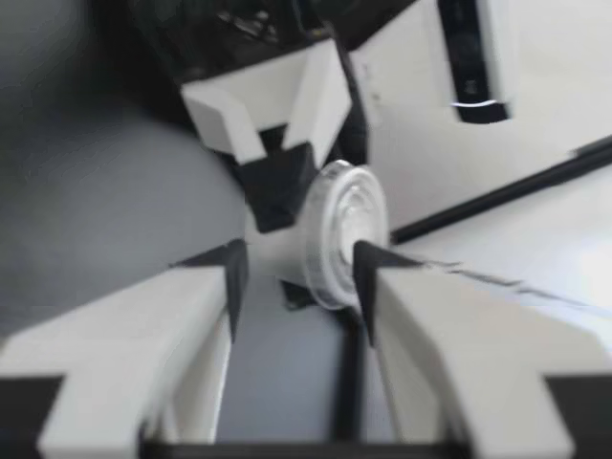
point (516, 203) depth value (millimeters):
767
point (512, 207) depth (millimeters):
769
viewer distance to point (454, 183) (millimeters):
824
